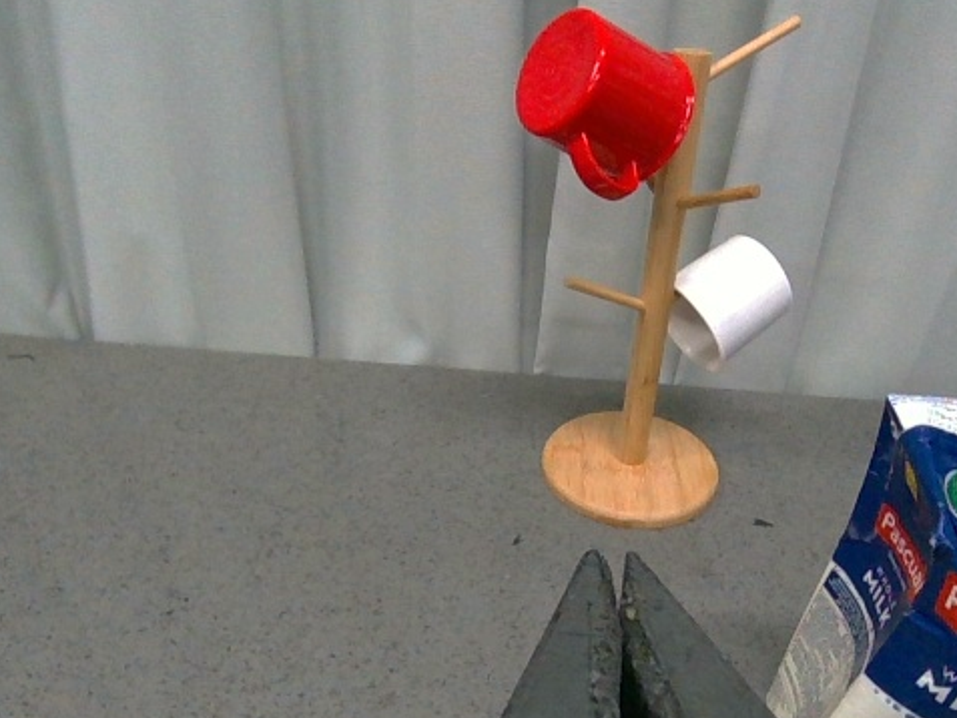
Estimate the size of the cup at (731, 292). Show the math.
Actual size ≈ 9.0 cm
Edges: (674, 341), (773, 257)
Size in the image = √((773 - 674)² + (341 - 257)²) = 130 px
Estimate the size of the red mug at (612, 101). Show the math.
Actual size ≈ 9.1 cm
Edges: (541, 33), (669, 156)
Size in the image = √((669 - 541)² + (156 - 33)²) = 178 px
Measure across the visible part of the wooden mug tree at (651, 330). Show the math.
Actual size ≈ 28.9 cm
Edges: (617, 523), (701, 51)
Size in the image = √((701 - 617)² + (523 - 51)²) = 479 px
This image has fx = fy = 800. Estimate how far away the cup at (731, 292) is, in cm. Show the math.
Distance from the camera = focal length · actual size / size in the image = 800 · 9.0 / 130 = 55.4 cm
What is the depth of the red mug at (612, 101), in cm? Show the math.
Distance from the camera = focal length · actual size / size in the image = 800 · 9.1 / 178 = 40.9 cm
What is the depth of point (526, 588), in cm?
48.8
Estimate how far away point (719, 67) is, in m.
0.447
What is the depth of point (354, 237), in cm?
66.1
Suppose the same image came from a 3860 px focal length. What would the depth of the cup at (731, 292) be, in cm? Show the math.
Distance from the camera = focal length · actual size / size in the image = 3860 · 9.0 / 130 = 267.2 cm
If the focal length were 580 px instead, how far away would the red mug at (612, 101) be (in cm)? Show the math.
Distance from the camera = focal length · actual size / size in the image = 580 · 9.1 / 178 = 29.7 cm
